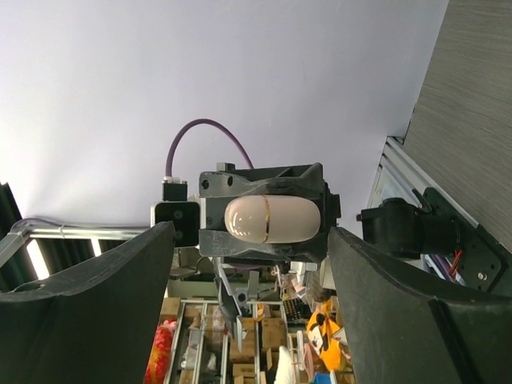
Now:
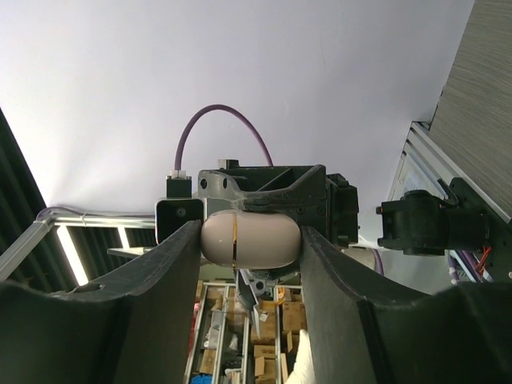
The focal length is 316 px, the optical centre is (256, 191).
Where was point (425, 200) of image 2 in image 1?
[401, 206]
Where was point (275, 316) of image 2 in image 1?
[254, 333]
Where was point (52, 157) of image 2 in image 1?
[31, 166]
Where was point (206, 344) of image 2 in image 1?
[183, 365]
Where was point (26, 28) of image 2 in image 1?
[11, 36]
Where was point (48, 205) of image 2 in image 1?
[24, 217]
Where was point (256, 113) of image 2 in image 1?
[240, 126]
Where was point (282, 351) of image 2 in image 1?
[261, 369]
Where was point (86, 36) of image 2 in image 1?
[73, 47]
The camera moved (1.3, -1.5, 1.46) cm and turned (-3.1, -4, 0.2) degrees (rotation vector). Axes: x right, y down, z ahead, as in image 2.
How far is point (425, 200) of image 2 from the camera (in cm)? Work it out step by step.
Match in image 1: (401, 206)
Lens distortion: small
With the camera's turn undone = (401, 206) rotated by (3.1, 4, -0.2) degrees = (428, 189)
Disparity in y = 189 - 200 = -11 px
Pixels from centre = 189 - 191 = -2 px
Depth = (focal length × move down - pixels from centre × move ahead) / disparity = (316 × (-1.5) - (-2) × 1.46) / (-11) = (-474 - (-2.92)) / (-11) = -471.08 / (-11) = 42.8 cm
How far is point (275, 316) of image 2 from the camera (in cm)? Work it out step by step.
Match in image 1: (254, 333)
Lens distortion: small
With the camera's turn undone = (254, 333) rotated by (3.1, 4, -0.2) degrees = (276, 313)
Disparity in y = 313 - 316 = -3 px, too small to triangulate
Depth by eye ≈ 260.1 cm
